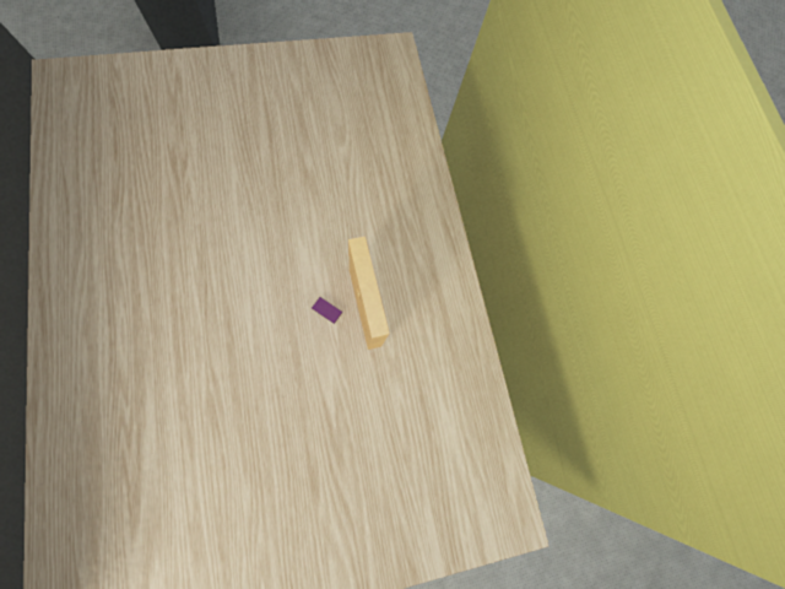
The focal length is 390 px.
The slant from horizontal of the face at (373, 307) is 0 degrees.
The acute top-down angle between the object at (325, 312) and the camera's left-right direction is 33 degrees.
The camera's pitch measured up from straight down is 16 degrees.
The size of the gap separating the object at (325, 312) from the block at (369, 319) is 3.6cm.
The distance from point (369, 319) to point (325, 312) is 20.7cm.
